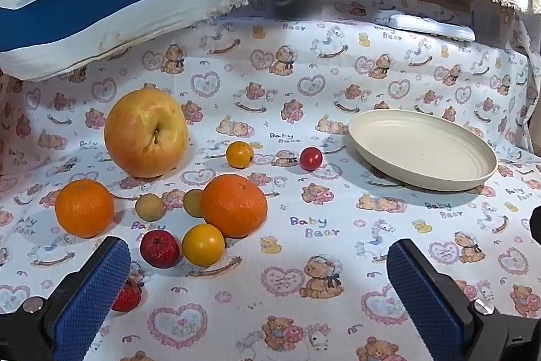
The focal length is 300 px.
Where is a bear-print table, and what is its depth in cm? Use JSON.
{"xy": [288, 322], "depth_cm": 16.0}
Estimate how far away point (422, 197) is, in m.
0.265
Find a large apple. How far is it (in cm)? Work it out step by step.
Position in the image: (145, 133)
Endpoints: (128, 92), (163, 175)
Size in the image = sqrt((163 - 128)**2 + (175 - 92)**2) = 90 px
Actual size ~ 8.5 cm
Distance from the camera = focal length * actual size / size in the image = 300 * 8.5 / 90 = 28.3 cm
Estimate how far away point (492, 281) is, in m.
0.164
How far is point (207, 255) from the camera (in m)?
0.190
